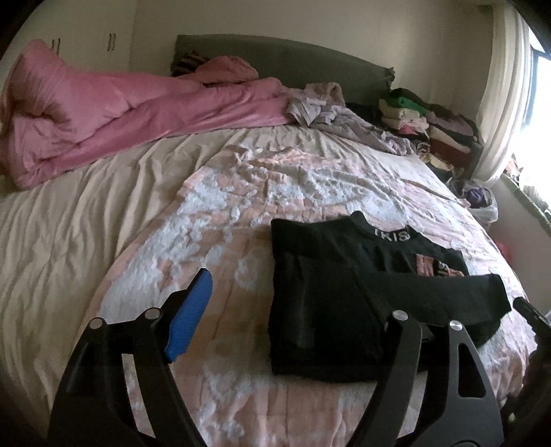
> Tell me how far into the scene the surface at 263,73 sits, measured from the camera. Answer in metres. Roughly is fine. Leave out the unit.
1.49
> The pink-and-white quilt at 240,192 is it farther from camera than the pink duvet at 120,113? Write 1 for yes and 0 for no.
0
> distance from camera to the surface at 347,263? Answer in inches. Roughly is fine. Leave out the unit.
10
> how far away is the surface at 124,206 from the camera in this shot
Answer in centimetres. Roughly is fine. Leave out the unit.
30
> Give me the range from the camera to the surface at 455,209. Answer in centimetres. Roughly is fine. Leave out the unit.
55
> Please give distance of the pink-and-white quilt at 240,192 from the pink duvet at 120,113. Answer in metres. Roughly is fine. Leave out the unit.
0.50
